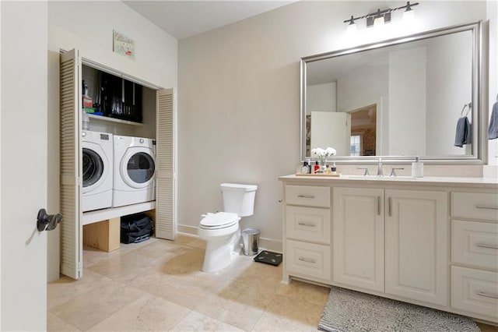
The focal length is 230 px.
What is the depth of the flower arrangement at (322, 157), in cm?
214.8
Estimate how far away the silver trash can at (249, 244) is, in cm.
242.8
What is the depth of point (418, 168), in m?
1.725
